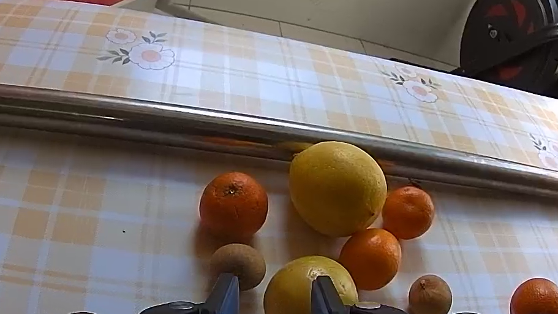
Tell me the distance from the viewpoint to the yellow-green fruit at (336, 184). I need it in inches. Somewhere near 10.2 inches.
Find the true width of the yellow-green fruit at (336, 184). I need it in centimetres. 5.8 centimetres
